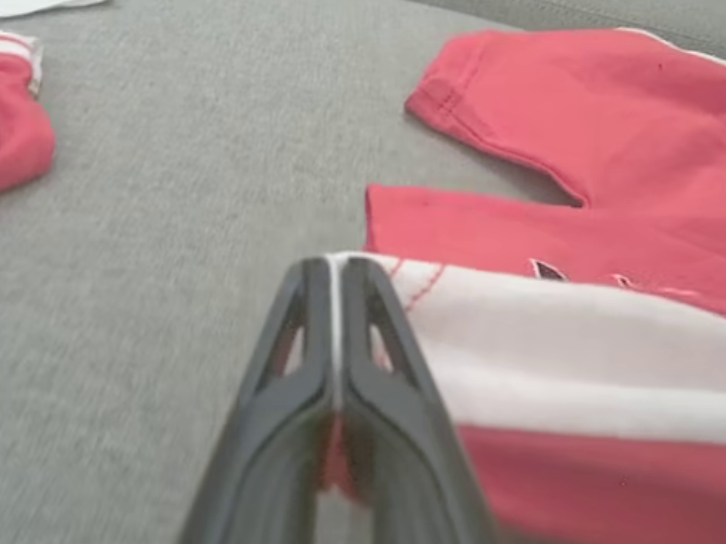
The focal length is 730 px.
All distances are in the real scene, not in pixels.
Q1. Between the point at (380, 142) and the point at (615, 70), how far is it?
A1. 127 millimetres.

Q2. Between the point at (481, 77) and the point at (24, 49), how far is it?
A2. 185 millimetres.

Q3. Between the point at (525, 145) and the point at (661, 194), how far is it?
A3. 54 millimetres.

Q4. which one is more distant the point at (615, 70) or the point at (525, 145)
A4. The point at (615, 70).

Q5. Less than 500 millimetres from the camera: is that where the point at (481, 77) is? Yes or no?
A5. Yes.

